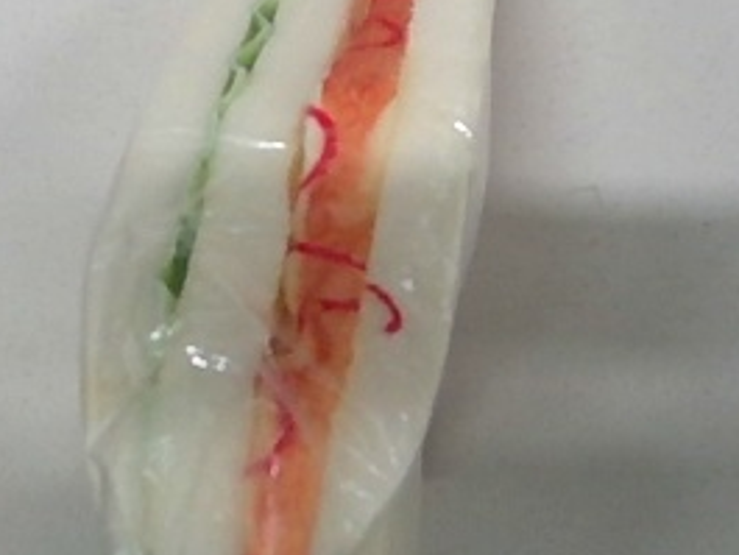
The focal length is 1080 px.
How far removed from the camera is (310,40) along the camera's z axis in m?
0.168

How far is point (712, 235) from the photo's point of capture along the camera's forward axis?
0.229 metres

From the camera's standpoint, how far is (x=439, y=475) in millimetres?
242

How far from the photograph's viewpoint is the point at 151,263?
0.477 ft

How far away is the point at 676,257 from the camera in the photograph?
230 mm

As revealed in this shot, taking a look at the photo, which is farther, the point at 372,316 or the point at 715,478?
the point at 715,478

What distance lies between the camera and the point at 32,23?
222 millimetres

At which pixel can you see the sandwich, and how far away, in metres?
(294, 252), 0.145 metres

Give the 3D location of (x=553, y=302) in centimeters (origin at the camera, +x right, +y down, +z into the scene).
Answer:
(3.9, 0.5, 23.3)

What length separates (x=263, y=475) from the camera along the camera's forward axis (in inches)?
5.21

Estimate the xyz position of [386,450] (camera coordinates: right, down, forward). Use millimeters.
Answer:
(2, 22, 138)

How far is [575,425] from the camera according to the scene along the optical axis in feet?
0.784

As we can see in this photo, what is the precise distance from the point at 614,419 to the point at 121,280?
13.1 centimetres

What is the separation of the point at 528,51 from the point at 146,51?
0.260 feet

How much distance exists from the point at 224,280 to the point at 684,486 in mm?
140

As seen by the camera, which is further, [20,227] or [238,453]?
[20,227]

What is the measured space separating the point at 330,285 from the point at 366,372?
1.2 centimetres
